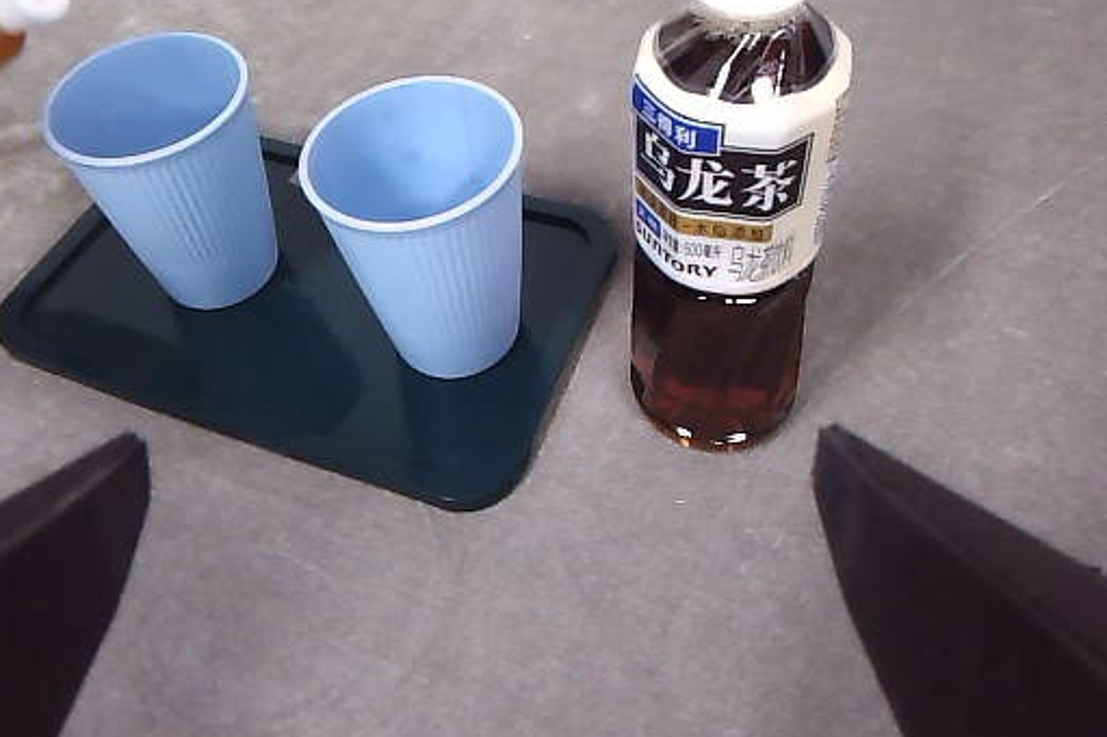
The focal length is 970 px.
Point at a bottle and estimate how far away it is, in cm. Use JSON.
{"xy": [739, 79], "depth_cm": 25.6}
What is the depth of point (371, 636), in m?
0.34
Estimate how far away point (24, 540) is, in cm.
9.5
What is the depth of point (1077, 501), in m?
0.35
